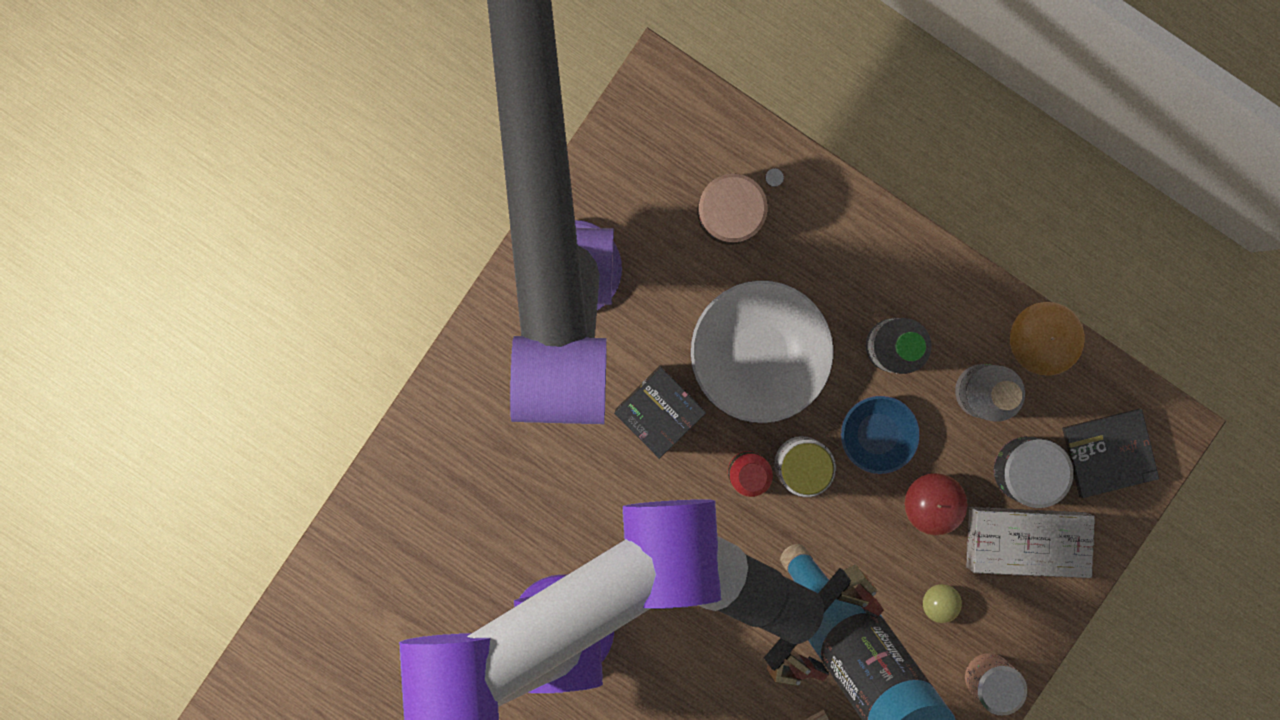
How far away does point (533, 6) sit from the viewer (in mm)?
2837

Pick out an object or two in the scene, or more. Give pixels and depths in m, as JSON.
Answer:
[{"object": "jar", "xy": [805, 466], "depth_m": 3.204}, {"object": "bowl", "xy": [761, 351], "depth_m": 3.323}]

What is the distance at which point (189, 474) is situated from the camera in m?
3.932

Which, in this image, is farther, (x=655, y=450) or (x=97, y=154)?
(x=97, y=154)

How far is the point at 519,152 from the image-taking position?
2.807 meters

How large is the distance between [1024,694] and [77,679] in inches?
53.99

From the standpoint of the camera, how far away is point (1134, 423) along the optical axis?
3.301 meters

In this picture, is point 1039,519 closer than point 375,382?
Yes

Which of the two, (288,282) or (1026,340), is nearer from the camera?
(1026,340)

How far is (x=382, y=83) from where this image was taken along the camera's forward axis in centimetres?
392.7

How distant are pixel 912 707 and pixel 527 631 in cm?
38.8

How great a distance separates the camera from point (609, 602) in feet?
9.157

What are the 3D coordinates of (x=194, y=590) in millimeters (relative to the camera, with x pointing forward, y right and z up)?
(3933, -588, -304)

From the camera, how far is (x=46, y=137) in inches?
154.62

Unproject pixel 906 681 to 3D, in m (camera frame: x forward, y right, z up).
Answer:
(2.898, 0.259, -0.313)

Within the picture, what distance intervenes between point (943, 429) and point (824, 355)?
164 millimetres

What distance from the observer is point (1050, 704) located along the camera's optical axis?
393.5 cm

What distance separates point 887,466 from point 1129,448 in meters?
0.268
